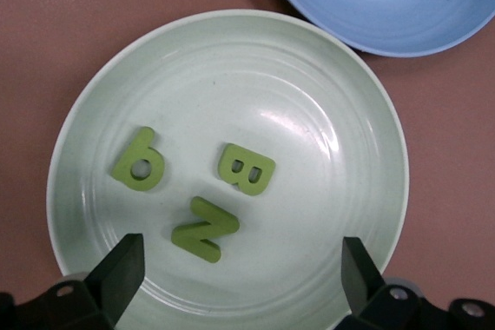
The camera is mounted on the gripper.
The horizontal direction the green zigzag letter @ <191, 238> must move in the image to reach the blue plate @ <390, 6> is right.
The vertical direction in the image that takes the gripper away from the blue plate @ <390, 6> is down.
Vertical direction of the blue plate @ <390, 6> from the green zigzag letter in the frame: up
